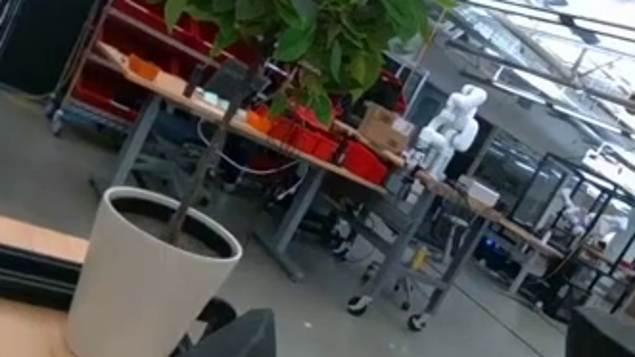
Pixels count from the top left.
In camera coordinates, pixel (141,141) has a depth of 3.60m.
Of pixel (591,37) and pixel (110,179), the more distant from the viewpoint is pixel (591,37).
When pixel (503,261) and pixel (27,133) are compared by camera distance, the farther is pixel (503,261).
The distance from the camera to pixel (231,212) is 4.38m.
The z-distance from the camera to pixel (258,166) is 4.20m.
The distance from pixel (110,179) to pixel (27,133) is 0.59m.
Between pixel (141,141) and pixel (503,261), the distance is 3.60m.
